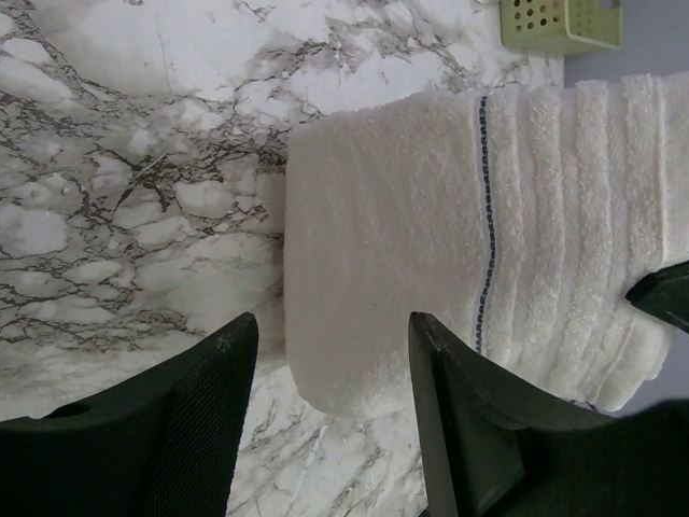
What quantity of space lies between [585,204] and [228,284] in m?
0.22

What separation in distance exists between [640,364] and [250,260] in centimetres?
22.8

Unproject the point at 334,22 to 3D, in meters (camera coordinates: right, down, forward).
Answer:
(-0.008, -0.182, 0.361)

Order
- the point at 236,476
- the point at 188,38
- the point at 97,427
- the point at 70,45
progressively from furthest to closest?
the point at 236,476
the point at 188,38
the point at 70,45
the point at 97,427

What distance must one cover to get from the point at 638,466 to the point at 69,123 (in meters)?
0.26

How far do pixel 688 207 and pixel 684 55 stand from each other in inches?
29.84

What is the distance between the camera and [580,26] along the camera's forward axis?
0.73 metres

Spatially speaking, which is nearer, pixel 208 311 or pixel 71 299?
pixel 71 299

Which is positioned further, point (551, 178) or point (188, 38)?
point (188, 38)

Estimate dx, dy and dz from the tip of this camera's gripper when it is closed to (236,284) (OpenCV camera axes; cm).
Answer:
(-6.7, -0.3, 15.8)

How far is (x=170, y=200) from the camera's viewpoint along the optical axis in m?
0.27

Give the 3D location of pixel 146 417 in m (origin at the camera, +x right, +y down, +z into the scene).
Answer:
(-0.030, 0.024, 0.071)

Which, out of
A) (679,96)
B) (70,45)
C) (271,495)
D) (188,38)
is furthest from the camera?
(271,495)

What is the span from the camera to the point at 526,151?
6.21 inches

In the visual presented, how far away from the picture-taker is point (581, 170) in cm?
15.2

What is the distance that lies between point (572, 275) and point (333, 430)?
281 millimetres

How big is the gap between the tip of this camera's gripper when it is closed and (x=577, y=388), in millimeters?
113

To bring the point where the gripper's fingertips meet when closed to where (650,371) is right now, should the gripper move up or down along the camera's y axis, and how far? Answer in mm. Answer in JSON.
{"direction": "down", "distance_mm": 24}

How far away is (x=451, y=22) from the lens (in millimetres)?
494

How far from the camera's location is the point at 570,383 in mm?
187

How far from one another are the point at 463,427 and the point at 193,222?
0.23 meters

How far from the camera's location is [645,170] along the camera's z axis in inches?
5.69

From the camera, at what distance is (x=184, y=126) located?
0.27 meters

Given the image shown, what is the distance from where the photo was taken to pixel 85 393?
240 mm

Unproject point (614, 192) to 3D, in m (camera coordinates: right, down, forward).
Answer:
(0.088, -0.022, 0.150)

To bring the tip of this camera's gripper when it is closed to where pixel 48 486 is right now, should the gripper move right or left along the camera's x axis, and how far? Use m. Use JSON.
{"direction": "left", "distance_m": 0.030}
